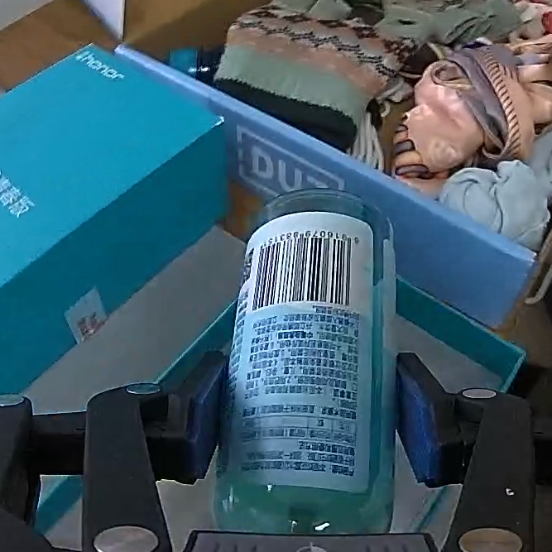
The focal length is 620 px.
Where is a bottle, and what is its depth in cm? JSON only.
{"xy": [305, 462], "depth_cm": 10.6}
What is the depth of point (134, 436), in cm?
8.4
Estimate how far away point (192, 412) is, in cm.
10.3
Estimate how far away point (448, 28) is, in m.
0.382
